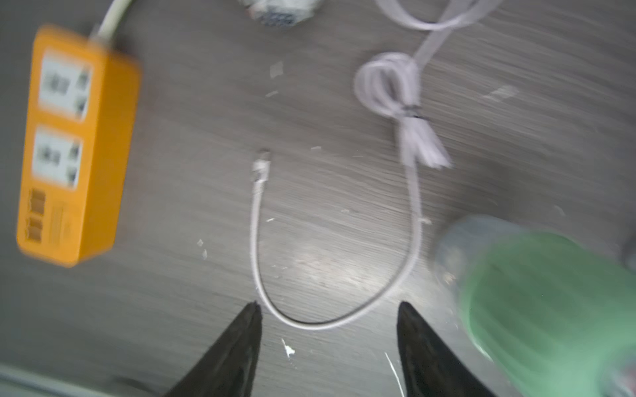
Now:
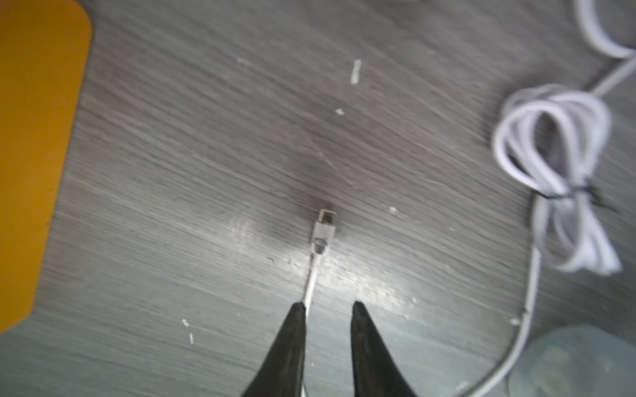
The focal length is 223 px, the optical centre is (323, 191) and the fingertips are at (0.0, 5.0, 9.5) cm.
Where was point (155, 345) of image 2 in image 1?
[185, 260]
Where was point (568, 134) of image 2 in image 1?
[397, 78]
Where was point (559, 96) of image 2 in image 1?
[383, 57]
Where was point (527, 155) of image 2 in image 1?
[380, 96]
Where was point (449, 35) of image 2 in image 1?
[328, 38]
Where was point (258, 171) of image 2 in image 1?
[234, 135]
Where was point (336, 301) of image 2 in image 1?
[294, 217]
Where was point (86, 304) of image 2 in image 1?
[143, 235]
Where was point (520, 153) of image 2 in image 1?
[378, 95]
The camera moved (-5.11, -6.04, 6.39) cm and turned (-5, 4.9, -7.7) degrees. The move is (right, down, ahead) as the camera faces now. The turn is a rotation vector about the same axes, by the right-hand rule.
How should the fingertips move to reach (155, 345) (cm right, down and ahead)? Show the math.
Same point in image 1: (185, 260)
Lens distortion: small
With the camera's turn undone = (185, 260) rotated by (5, -4.9, 7.7) degrees = (153, 222)
Shift in y = 222 - 345 = -123 px
Pixels from centre = 222 - 191 = 31 px
Depth = (focal length * move down - pixels from centre * move ahead) / shift = (223 * (-6.04) - 31 * 6.39) / (-123) = (-1346.92 - 198.09) / (-123) = -1545.01 / (-123) = 12.6 cm
Right of the camera ~ -9.6 cm
Down from the camera ~ 8.2 cm
Offset = (right, down, depth) - fingertips = (-9.6, 8.2, 12.6) - (0.0, 5.0, 9.5) = (-9.6, 3.2, 3.1) cm
Would closing now pinch that exact spot? no
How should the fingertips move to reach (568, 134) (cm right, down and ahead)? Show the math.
Same point in image 1: (397, 78)
Lens distortion: small
With the camera's turn undone = (397, 78) rotated by (5, -4.9, 7.7) degrees = (395, 66)
Shift in x = 395 - 568 = -173 px
Pixels from centre = 395 - 323 = 72 px
Depth = (focal length * move right - pixels from centre * move ahead) / shift = (223 * (-5.11) - 72 * 6.39) / (-173) = (-1139.53 - 460.08) / (-173) = -1599.61 / (-173) = 9.2 cm
Right of the camera ~ 10.1 cm
Down from the camera ~ -2.2 cm
Offset = (right, down, depth) - fingertips = (10.1, -2.2, 9.2) - (0.0, 5.0, 9.5) = (10.1, -7.2, -0.3) cm
Would closing now pinch that exact spot? no
